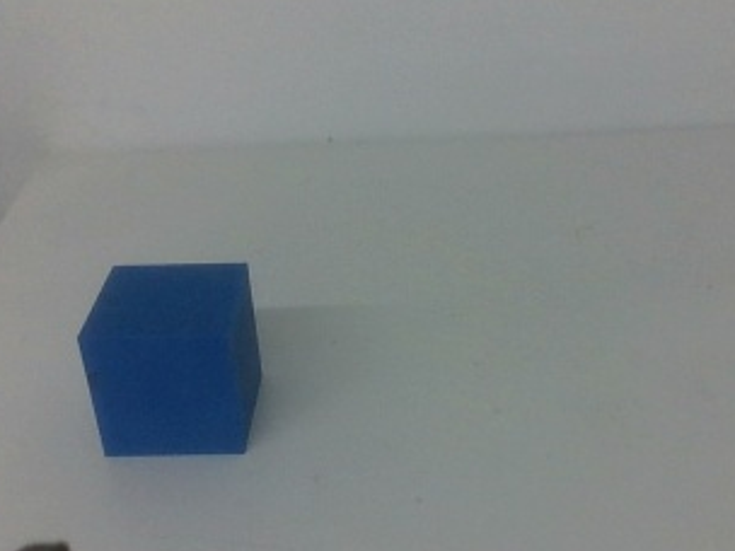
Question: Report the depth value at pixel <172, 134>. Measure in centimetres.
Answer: 63.7 centimetres, roughly.

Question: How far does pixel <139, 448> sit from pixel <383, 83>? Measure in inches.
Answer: About 11.7 inches, straight-line.

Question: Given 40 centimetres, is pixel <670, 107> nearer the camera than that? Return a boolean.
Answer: false

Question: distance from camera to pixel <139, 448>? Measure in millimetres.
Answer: Roughly 391 millimetres from the viewpoint.

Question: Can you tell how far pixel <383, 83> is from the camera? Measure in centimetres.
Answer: About 61.9 centimetres from the camera.

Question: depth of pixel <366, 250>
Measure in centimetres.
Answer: Its depth is about 52.6 centimetres.

